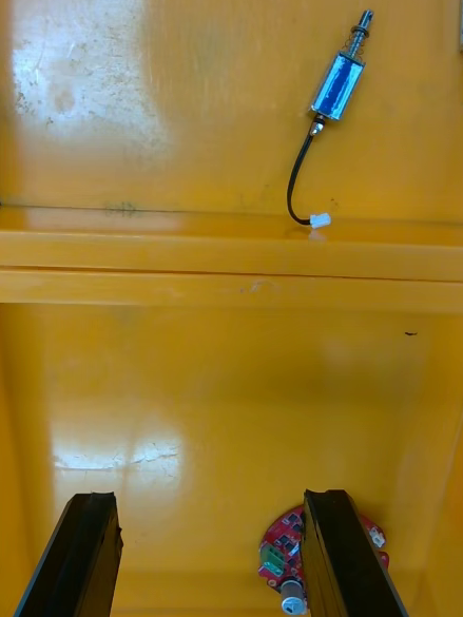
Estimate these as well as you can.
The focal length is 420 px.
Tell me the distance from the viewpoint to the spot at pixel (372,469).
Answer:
The depth is 29.1 centimeters.
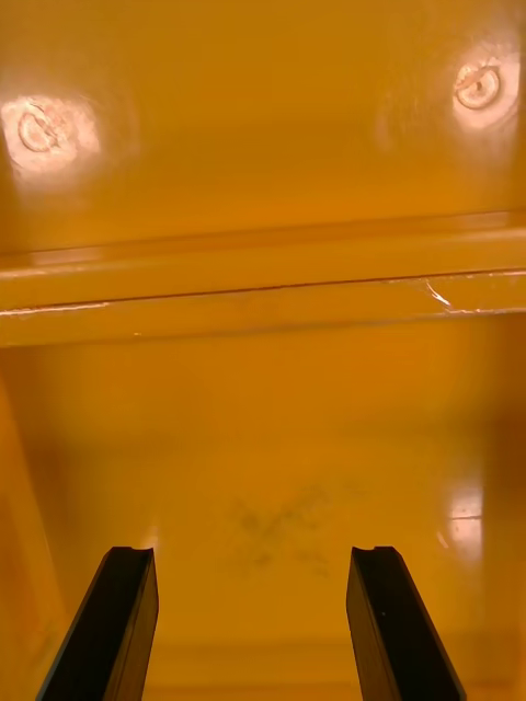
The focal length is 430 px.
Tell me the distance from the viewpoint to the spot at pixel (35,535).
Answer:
The depth is 26.5 centimeters.
